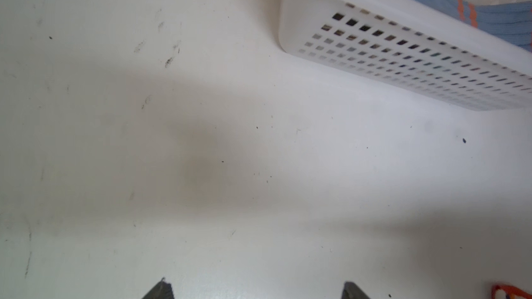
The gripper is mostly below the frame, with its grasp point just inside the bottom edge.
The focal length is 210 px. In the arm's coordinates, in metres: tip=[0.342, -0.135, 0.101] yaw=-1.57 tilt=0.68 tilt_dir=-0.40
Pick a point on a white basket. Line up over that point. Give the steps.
White basket: at (414, 58)
Where the gripper would land: (225, 252)
Error right in the image ≈ 0.133 m
Error up in the image ≈ 0.143 m
Image right, in the arm's axes = (cos(yaw), sin(yaw)) = (cos(-1.57), sin(-1.57)) = (0.001, -1.000)
Image up, in the arm's axes = (-sin(yaw), cos(yaw)) = (1.000, 0.001)
Move = error right * image right + error up * image up = 0.133 * (0.001, -1.000) + 0.143 * (1.000, 0.001) = (0.143, -0.133) m
Target = tip + move = (0.342, -0.135) + (0.143, -0.133) = (0.485, -0.268) m
Distance to move = sqrt(0.143^2 + (-0.133)^2) = 0.195 m
Lined up before the move (within 0.02 m)? 0.195 >= 0.02, so no
